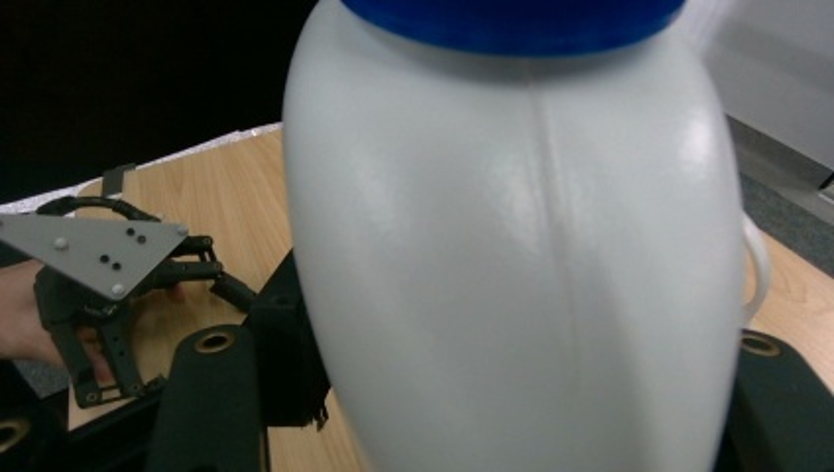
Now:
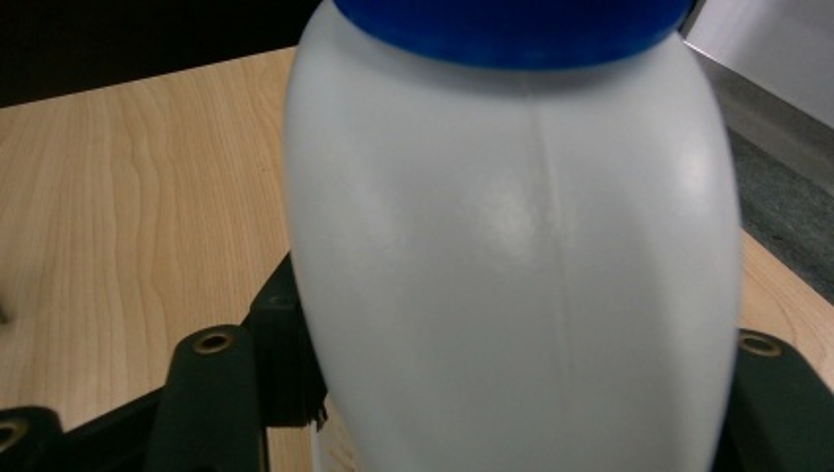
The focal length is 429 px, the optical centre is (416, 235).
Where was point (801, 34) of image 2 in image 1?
[743, 65]
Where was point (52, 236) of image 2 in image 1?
[257, 253]
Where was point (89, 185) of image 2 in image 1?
[267, 215]
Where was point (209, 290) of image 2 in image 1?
hidden
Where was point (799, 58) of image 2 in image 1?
[744, 84]
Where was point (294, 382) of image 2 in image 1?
on the gripper
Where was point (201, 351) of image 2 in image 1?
on the gripper
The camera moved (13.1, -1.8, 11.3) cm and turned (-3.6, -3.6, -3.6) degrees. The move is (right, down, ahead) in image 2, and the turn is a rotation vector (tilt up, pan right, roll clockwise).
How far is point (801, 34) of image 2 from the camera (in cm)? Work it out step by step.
Same point in image 1: (743, 65)
Lens distortion: small
Corrected for the turn = (743, 65) rotated by (3.6, 3.6, 3.6) degrees = (810, 46)
Shift in y = 46 - 34 = 12 px
Pixels from centre = 46 - 235 = -189 px
Depth = (focal length * move down - pixels from centre * move ahead) / shift = (429 * (-1.8) - (-189) * 11.3) / 12 = (-772.2 - (-2135.7)) / 12 = 1363.5 / 12 = 113.6 cm
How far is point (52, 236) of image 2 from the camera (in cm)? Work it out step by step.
Same point in image 1: (257, 253)
Lens distortion: small
Corrected for the turn = (257, 253) rotated by (3.6, 3.6, 3.6) degrees = (287, 217)
Shift in x = 287 - 52 = 235 px
Pixels from centre = 287 - 416 = -129 px
Depth = (focal length * move right - pixels from centre * move ahead) / shift = (429 * 13.1 - (-129) * 11.3) / 235 = (5619.9 - (-1457.7)) / 235 = 7077.6 / 235 = 30.1 cm
